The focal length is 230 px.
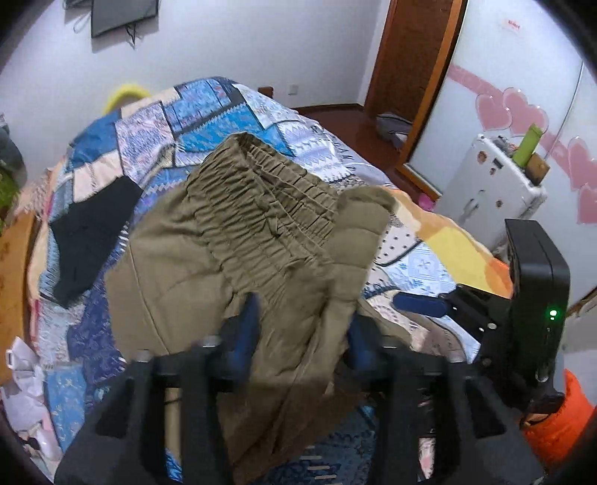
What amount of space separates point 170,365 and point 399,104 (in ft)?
7.611

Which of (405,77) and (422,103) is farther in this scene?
(405,77)

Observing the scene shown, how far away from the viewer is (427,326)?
19.5cm

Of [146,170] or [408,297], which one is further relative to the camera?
[146,170]

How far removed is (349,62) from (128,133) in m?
2.027

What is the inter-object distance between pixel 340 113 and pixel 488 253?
2.045 meters

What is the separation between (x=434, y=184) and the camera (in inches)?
48.45

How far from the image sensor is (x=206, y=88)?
0.554 metres

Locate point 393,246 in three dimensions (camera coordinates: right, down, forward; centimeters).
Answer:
(15.2, 0.9, 35.4)

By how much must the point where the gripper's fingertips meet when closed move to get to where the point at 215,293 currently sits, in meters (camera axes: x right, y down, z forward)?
(-0.058, 0.002, 0.017)

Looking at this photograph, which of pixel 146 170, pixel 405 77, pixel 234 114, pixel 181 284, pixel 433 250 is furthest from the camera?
pixel 405 77

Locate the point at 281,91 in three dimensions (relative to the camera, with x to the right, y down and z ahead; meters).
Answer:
(-0.146, -1.195, 1.549)

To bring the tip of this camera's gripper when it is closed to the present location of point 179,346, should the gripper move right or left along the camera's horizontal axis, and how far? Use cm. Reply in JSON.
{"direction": "left", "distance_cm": 8.3}

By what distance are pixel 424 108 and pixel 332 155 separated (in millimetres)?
1002

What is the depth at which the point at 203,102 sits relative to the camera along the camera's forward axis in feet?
1.800

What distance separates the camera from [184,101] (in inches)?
21.33

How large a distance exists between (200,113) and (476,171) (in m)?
1.028

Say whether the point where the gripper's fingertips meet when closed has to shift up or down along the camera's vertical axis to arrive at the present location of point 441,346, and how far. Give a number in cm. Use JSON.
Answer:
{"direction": "down", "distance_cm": 7.0}

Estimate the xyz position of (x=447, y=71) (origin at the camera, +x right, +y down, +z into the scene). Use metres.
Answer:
(0.810, -0.929, 0.798)

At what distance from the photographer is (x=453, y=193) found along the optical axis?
0.848 m

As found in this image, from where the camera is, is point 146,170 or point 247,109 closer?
point 146,170

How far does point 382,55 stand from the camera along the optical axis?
1.542 metres

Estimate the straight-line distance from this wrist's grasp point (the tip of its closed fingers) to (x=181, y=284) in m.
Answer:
0.095

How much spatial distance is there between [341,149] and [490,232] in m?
0.711

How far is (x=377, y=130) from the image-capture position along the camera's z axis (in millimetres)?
1676

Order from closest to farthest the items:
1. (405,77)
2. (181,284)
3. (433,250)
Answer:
(181,284) < (433,250) < (405,77)

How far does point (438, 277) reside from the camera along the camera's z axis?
30.5cm
